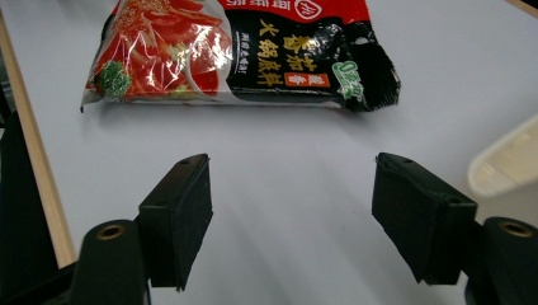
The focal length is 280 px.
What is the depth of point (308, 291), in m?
0.154
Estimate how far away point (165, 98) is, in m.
0.192
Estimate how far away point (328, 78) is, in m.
0.209
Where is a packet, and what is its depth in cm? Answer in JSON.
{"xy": [240, 52], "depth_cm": 20.3}
